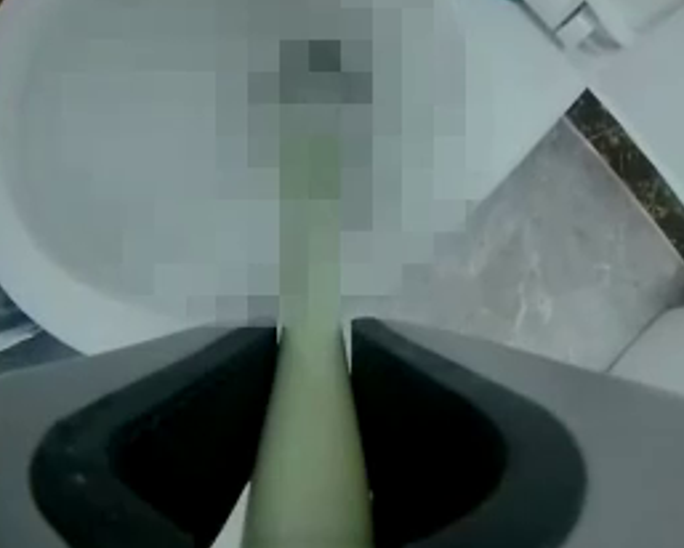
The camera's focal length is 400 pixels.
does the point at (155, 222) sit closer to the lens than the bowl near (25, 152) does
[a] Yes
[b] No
[b]
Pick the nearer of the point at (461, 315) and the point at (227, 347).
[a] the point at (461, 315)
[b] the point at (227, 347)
[b]
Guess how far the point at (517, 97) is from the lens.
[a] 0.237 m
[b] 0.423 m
[a]
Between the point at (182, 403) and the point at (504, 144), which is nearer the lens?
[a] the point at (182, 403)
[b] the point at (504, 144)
[a]
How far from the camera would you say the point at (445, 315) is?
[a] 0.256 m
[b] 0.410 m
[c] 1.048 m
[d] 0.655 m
[d]
